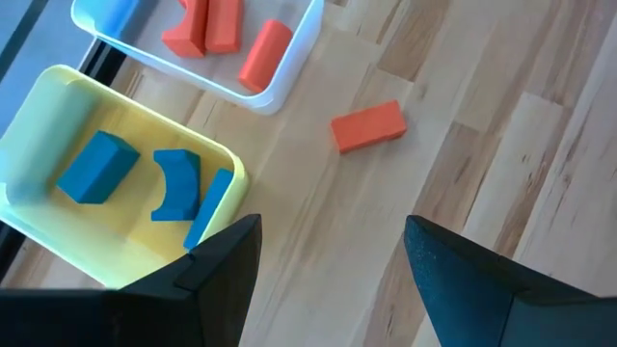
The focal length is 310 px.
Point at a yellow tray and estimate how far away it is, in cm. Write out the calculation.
Location: (106, 237)
Opposite edges: (70, 262), (152, 112)
Span in the image = sqrt((152 - 70)^2 + (262 - 112)^2) = 171 px
Actual span: about 14.6 cm
Distance from the camera = focal length * actual span / span in the image = 310 * 14.6 / 171 = 26.5 cm
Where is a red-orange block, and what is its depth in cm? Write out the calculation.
Location: (371, 125)
Opposite edges: (335, 137), (403, 116)
Span in the image = sqrt((403 - 335)^2 + (137 - 116)^2) = 71 px
Actual span: about 6.0 cm
Distance from the camera = focal length * actual span / span in the image = 310 * 6.0 / 71 = 26.2 cm
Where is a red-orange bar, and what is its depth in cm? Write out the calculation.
Location: (266, 53)
Opposite edges: (248, 89), (281, 23)
Span in the image = sqrt((281 - 248)^2 + (89 - 23)^2) = 74 px
Actual span: about 6.4 cm
Distance from the camera = focal length * actual span / span in the image = 310 * 6.4 / 74 = 26.8 cm
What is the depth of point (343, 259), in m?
0.265
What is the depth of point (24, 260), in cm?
29.4
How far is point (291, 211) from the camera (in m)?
0.275
